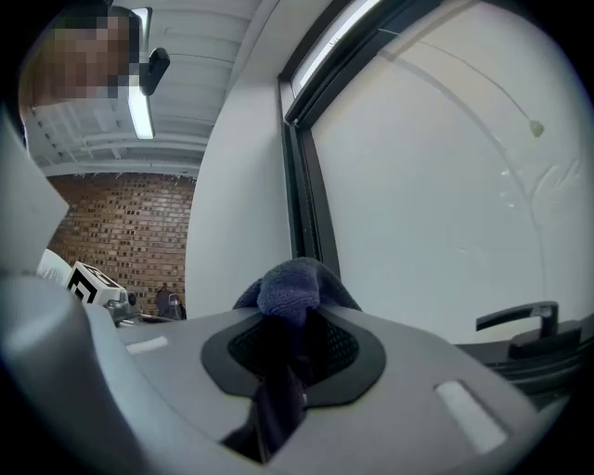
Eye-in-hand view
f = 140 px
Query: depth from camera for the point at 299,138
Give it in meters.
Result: 0.453 meters from the camera.
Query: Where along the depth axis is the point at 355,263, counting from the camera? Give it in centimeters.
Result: About 32.5 centimeters.
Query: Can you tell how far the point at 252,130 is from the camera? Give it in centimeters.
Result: Close to 47.3 centimeters.
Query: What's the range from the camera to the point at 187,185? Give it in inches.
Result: Close to 59.1 inches.
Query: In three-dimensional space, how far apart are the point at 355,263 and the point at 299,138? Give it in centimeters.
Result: Estimated: 46.0 centimeters.
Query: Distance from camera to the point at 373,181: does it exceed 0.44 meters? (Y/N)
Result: N
